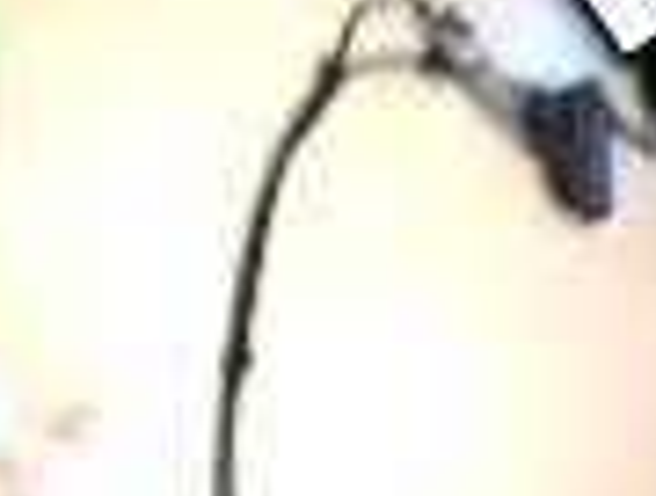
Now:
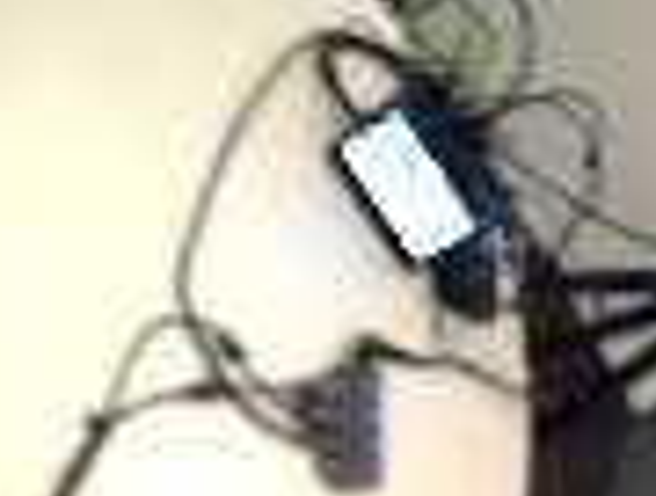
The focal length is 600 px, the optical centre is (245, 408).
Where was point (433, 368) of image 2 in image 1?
[646, 150]
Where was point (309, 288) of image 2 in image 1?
[526, 47]
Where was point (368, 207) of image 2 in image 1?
[579, 4]
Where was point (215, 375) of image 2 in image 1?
[442, 53]
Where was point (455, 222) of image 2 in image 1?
out of view
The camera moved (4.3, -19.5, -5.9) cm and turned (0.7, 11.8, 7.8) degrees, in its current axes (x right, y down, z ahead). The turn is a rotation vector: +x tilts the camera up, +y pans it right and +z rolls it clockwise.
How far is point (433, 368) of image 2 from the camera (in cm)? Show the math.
Match in image 1: (646, 150)
Lens distortion: too large to triangulate
Depth by eye ≈ 49.3 cm
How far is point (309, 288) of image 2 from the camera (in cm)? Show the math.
Match in image 1: (526, 47)
Lens distortion: too large to triangulate
Depth by eye ≈ 43.3 cm
